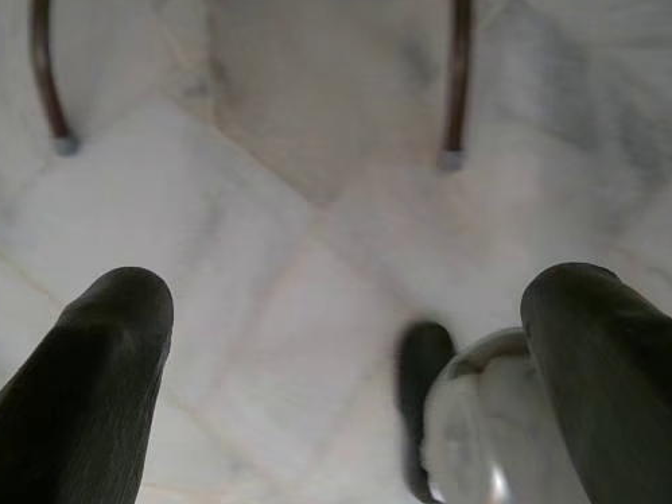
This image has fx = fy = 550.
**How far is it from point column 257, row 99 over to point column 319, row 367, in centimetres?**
31.2 cm

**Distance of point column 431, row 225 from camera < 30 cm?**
No

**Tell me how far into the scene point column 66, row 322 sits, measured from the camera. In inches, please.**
3.1 in

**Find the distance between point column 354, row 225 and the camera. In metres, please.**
0.614 m

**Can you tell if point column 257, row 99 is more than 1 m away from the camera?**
No

